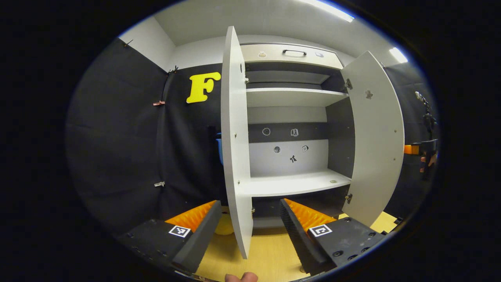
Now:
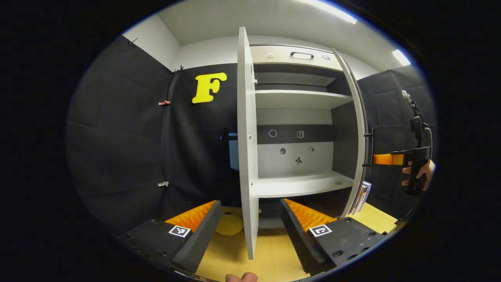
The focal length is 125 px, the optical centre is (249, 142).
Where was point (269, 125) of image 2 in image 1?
[262, 124]
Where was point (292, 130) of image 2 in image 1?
[287, 128]
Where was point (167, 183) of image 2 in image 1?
[163, 183]
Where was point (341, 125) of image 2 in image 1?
[335, 122]
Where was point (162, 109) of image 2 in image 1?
[157, 109]
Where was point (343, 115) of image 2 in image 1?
[338, 112]
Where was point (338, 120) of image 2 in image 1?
[333, 118]
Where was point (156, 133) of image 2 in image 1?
[152, 134]
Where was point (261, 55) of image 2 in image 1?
[253, 53]
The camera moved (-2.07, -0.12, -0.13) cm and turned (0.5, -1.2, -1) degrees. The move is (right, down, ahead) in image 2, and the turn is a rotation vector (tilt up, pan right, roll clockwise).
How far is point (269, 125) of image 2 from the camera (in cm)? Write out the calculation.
Match in image 1: (262, 124)
Lens distortion: small
Without the rotation = (262, 124) rotated by (-0.5, 1.2, 1) degrees = (265, 125)
Shift in x = 265 - 269 = -4 px, too small to triangulate
Depth by eye: about 74.1 cm
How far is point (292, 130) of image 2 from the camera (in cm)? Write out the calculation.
Match in image 1: (287, 128)
Lens distortion: small
Without the rotation = (287, 128) rotated by (-0.5, 1.2, 1) degrees = (290, 130)
Shift in x = 290 - 292 = -2 px, too small to triangulate
Depth by eye: about 73.0 cm
